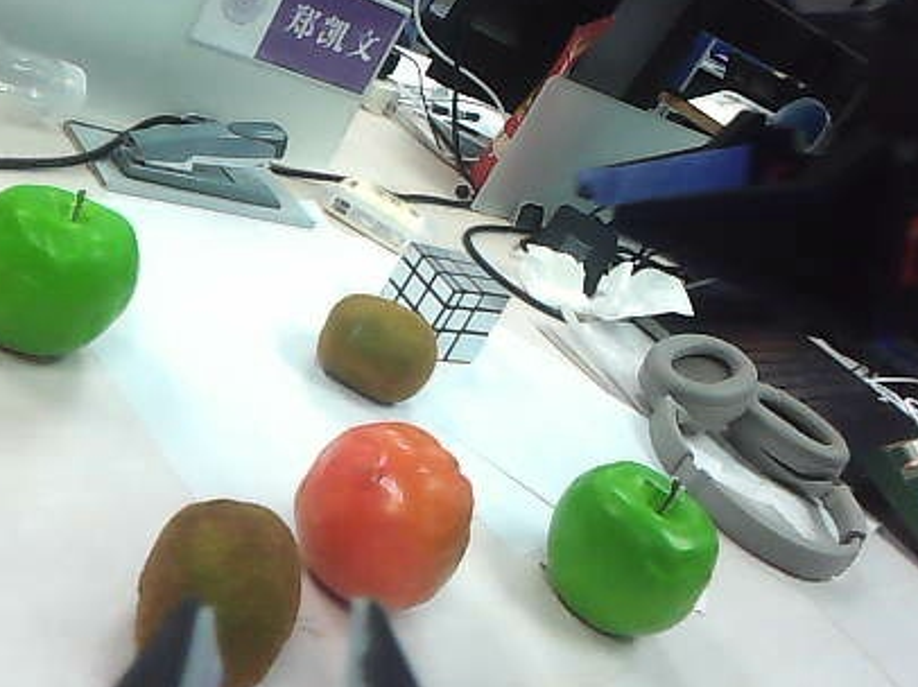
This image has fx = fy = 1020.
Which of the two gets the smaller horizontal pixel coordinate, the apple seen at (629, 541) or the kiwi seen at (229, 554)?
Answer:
The kiwi.
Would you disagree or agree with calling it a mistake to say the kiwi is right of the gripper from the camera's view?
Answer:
Agree.
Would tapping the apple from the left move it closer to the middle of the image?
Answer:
No.
